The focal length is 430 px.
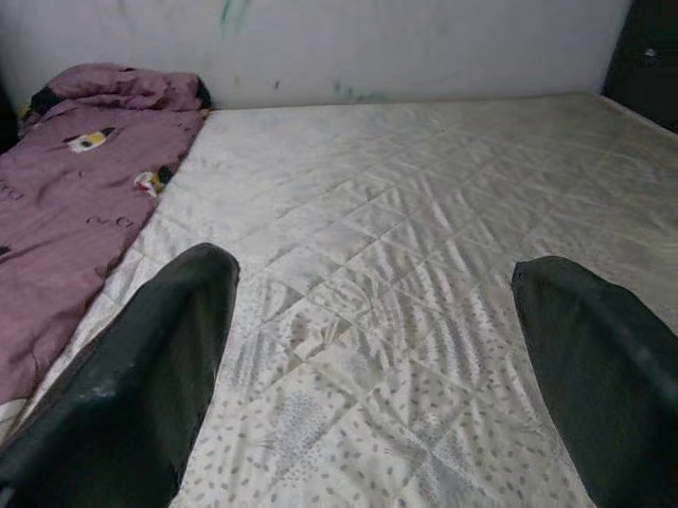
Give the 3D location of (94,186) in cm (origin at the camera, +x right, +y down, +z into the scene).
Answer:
(-51.9, -13.0, 90.7)

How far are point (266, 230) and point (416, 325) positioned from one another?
348 millimetres

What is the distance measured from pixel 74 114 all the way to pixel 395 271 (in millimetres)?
1052

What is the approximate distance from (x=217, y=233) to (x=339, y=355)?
370mm

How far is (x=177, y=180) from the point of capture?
0.974 metres

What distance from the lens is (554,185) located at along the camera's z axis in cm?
93.2

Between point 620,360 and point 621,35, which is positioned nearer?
point 620,360

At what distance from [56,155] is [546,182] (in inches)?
44.85

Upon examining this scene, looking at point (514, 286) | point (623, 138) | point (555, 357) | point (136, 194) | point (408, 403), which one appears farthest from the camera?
point (623, 138)

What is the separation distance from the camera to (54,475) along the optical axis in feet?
0.158

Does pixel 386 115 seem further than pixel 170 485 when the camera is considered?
Yes

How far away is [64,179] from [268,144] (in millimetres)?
474

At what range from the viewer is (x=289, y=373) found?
21.73 inches

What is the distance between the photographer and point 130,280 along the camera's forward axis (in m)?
0.705

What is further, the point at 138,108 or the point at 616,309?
the point at 138,108

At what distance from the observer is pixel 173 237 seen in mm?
799

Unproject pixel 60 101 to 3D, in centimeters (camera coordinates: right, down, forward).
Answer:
(-80.0, -42.2, 123.0)

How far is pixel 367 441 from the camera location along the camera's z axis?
0.476 metres

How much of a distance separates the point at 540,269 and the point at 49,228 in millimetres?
917

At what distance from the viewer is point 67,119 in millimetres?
1182

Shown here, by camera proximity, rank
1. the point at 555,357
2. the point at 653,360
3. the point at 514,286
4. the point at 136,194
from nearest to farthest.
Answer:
the point at 653,360, the point at 555,357, the point at 514,286, the point at 136,194

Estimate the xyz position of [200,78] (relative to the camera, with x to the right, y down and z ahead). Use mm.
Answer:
(-404, -494, 1249)

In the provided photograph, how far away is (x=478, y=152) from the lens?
106.6 cm
